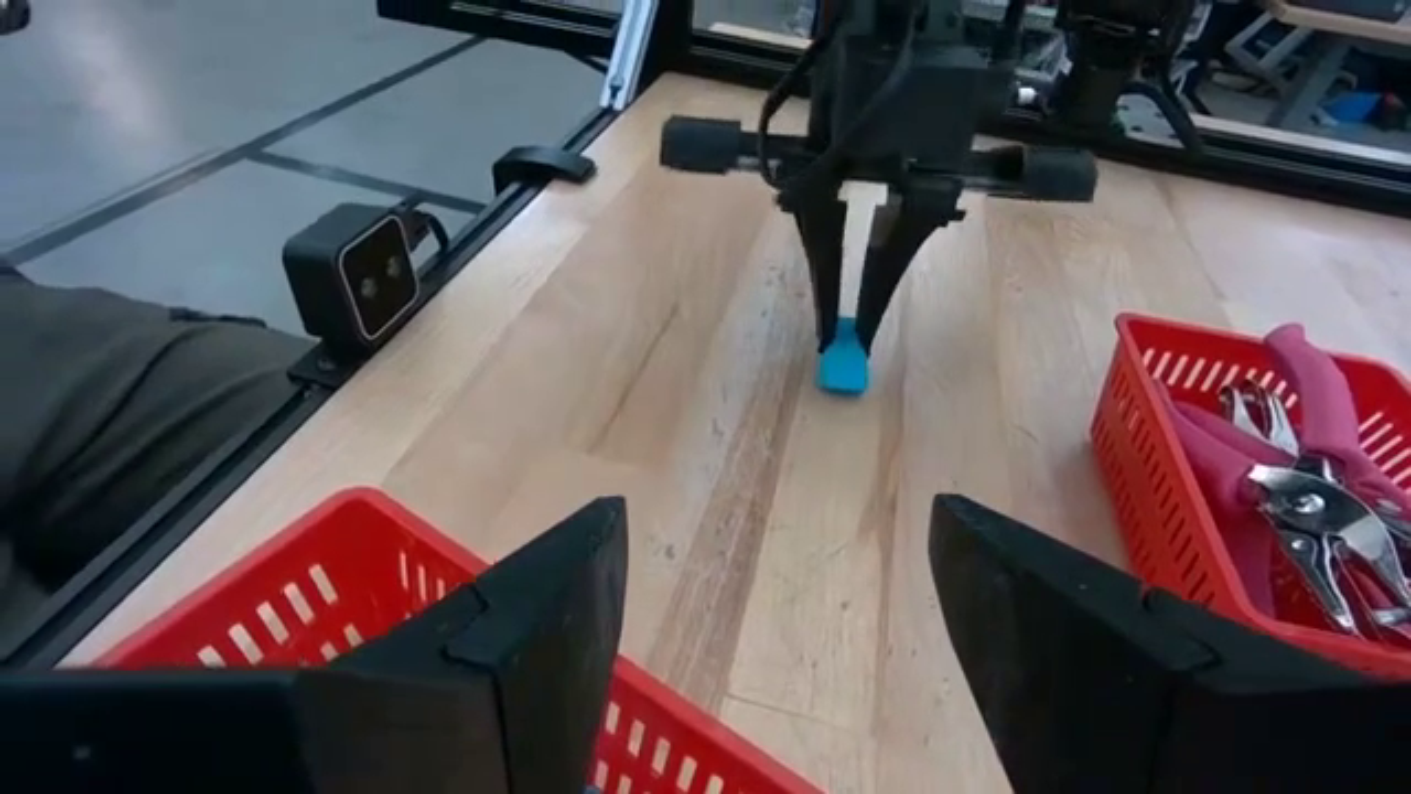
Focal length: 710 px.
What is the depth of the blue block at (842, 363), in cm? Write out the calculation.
Real size ≈ 3.6 cm
Edge pixels: (842, 318), (842, 393)
Size in the image = 393 - 318 = 75 px
Depth = focal length × real size / size in the image = 710 × 3.6 / 75 = 34.1 cm
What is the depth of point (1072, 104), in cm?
57.1
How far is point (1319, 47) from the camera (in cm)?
195.7
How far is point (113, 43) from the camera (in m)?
2.574
